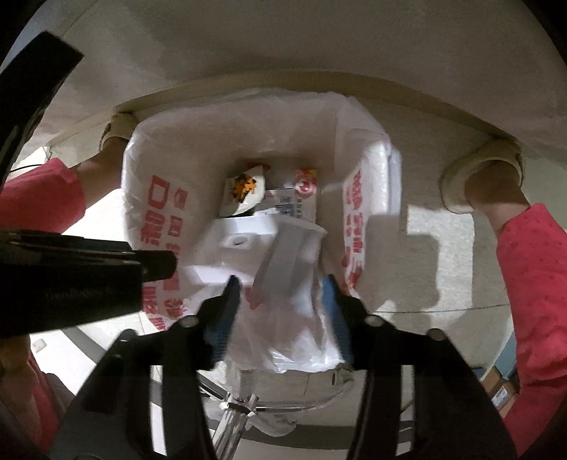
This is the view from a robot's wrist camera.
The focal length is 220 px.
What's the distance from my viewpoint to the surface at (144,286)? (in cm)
18.5 centimetres
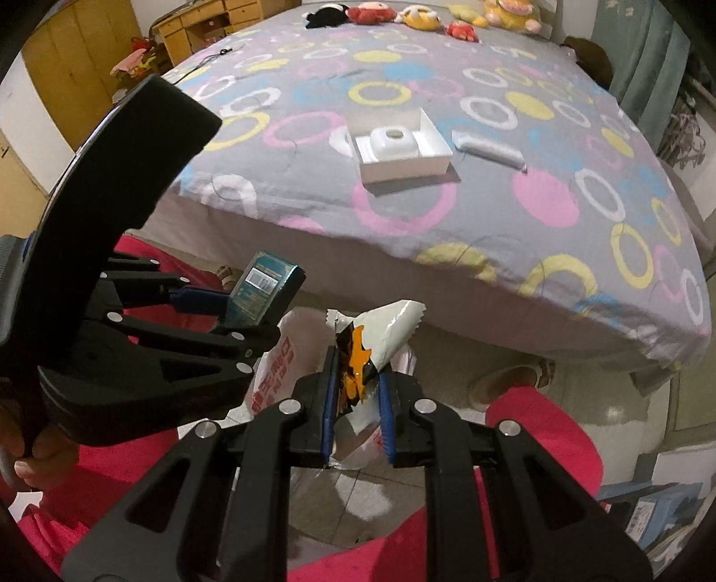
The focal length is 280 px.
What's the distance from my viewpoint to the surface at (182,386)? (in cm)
6.9 centimetres
